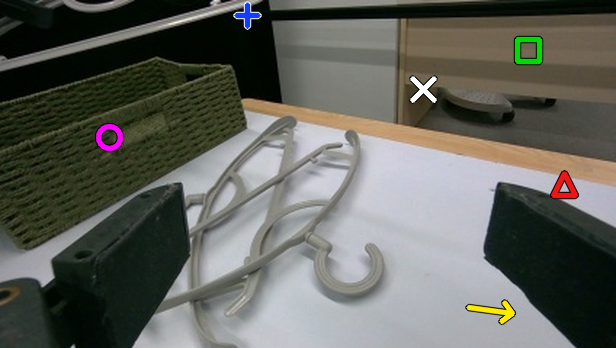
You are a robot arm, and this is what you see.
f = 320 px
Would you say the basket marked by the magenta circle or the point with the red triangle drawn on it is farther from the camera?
The basket marked by the magenta circle
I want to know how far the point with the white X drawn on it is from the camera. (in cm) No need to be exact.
178 cm
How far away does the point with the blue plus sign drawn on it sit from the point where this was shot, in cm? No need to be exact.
149 cm
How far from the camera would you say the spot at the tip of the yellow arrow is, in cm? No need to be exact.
25 cm
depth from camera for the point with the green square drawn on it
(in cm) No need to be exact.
118 cm
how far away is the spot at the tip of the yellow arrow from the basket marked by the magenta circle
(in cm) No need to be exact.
49 cm
